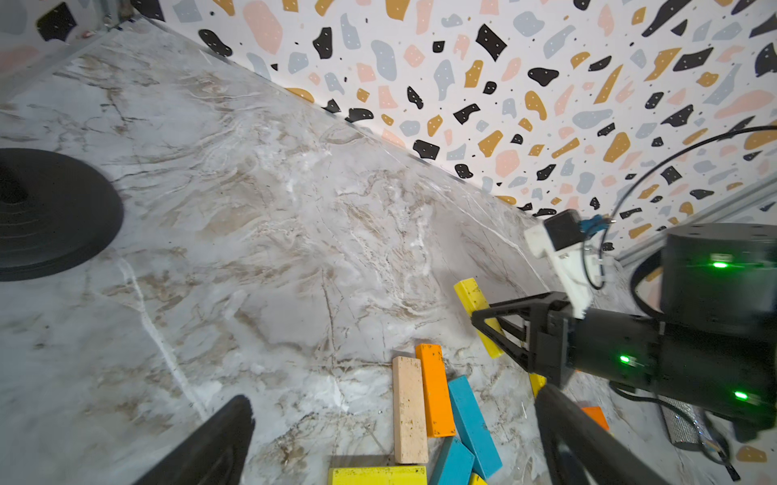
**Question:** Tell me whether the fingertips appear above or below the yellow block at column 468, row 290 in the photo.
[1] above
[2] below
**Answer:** [2] below

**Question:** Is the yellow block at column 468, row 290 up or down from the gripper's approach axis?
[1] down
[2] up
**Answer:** [1] down

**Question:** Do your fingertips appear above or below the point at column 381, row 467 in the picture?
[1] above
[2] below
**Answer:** [1] above

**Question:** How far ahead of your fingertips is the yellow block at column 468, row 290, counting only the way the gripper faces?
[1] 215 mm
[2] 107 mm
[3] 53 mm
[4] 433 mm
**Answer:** [1] 215 mm

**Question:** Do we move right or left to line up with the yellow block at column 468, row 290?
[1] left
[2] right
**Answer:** [2] right

